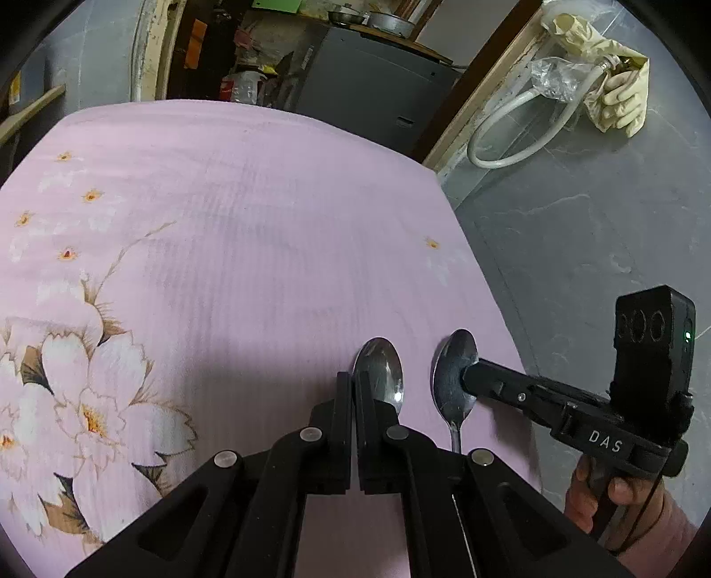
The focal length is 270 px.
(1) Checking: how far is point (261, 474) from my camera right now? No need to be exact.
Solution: Somewhere near 6 centimetres.
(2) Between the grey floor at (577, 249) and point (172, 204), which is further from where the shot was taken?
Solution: I think the grey floor at (577, 249).
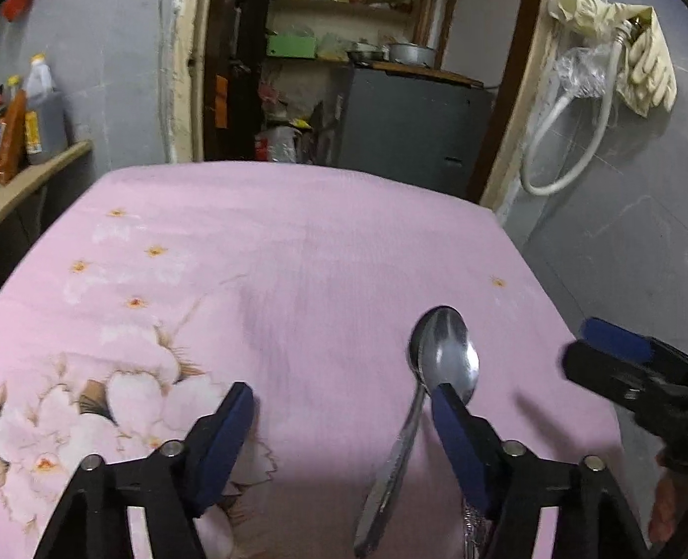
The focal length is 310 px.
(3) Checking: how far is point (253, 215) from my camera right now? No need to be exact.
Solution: Somewhere near 23 centimetres.
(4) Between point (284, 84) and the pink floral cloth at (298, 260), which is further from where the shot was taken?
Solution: I think point (284, 84).
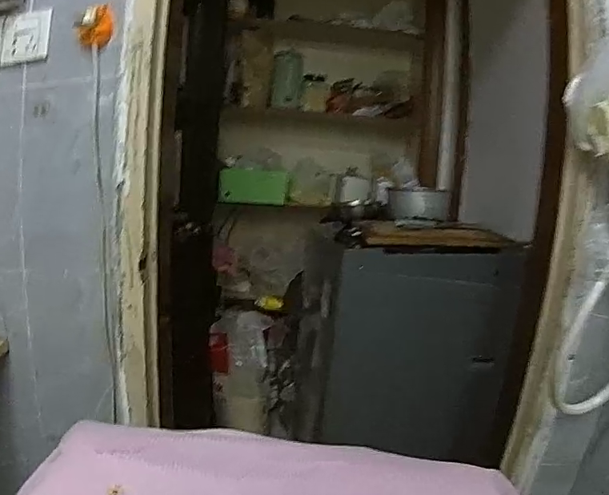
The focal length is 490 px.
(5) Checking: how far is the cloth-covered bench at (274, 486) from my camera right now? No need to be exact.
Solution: Somewhere near 41 centimetres.
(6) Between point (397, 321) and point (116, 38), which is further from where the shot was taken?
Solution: I think point (397, 321).
